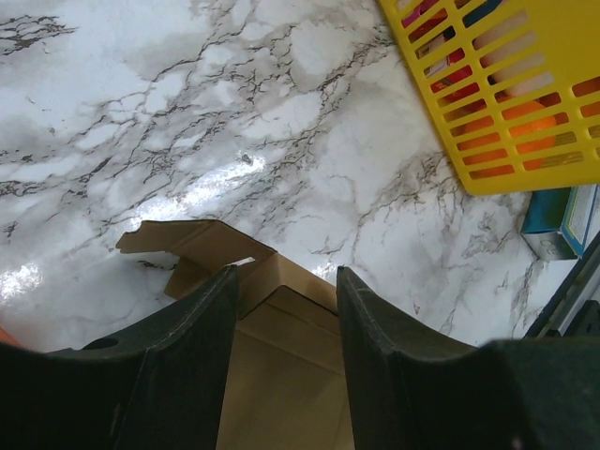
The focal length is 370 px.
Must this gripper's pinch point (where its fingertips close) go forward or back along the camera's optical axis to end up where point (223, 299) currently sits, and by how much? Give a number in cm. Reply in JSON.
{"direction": "back", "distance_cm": 2.9}

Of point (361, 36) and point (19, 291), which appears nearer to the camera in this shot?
point (19, 291)

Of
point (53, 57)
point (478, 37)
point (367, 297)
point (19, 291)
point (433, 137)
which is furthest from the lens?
point (433, 137)

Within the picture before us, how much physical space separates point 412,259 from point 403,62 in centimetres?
18.4

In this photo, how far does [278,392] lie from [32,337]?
0.13m

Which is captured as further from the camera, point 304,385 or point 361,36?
point 361,36

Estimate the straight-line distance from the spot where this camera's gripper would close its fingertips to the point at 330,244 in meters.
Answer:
0.12

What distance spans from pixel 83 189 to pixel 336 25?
0.768 feet

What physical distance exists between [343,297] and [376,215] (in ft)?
0.59

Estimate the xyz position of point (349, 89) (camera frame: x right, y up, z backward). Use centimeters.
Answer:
(3.8, 11.4, -29.9)

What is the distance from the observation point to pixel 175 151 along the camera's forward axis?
220mm

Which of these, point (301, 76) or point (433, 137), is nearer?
point (301, 76)

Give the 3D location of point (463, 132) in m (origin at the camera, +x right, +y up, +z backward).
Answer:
(0.142, 0.085, -0.322)

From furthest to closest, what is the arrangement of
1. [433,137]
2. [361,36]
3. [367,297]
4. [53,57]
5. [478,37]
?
1. [433,137]
2. [361,36]
3. [478,37]
4. [53,57]
5. [367,297]

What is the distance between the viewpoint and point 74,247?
0.19m

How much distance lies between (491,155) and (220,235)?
258 mm

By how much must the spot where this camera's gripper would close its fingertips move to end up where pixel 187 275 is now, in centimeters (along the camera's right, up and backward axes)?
(-5.8, -0.7, -5.5)

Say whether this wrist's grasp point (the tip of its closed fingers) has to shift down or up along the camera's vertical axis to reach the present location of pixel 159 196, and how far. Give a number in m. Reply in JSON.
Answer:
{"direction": "up", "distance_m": 0.038}

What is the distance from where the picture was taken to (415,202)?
0.32m

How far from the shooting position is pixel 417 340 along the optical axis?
0.248ft

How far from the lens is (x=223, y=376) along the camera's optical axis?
12.1 cm

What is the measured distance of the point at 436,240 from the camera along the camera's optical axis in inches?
12.88

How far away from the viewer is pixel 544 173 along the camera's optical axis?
281 millimetres

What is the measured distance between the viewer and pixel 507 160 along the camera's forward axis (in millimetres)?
296

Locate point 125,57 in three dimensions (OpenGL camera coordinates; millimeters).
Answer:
(-104, 100, -212)

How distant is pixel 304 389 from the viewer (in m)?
0.21

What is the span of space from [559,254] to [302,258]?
1.009 ft
